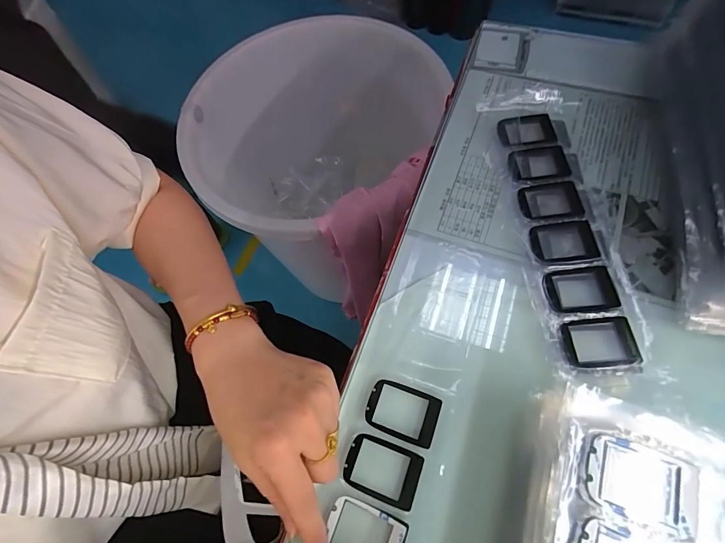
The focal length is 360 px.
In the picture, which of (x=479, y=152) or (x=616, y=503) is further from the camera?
(x=479, y=152)

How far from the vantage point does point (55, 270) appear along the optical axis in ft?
0.68

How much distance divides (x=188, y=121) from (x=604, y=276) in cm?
72.0

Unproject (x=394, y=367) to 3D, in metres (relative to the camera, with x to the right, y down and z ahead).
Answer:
(0.024, 0.075, 0.280)

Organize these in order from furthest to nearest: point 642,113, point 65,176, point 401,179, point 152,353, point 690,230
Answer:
point 401,179
point 642,113
point 152,353
point 690,230
point 65,176

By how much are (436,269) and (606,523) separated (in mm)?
193

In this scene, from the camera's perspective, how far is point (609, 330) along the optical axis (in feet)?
0.91

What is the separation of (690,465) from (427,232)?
0.740ft

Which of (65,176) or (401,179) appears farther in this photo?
(401,179)

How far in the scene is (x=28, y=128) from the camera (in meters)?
0.23

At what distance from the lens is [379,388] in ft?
0.90

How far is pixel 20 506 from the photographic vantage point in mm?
185

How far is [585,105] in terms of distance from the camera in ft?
1.23

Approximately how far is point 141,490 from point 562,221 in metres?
0.38

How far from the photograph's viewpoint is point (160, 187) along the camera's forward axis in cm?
33.7

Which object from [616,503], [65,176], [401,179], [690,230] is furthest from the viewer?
[401,179]

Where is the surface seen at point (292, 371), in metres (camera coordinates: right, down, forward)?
(-0.047, 0.067, 0.244)

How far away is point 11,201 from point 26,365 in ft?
0.29

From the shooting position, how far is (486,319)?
0.30m

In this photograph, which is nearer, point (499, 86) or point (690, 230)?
point (690, 230)

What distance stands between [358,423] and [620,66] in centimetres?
46.3

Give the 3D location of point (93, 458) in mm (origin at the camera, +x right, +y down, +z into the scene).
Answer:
(-165, 114, 222)

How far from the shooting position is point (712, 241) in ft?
0.88
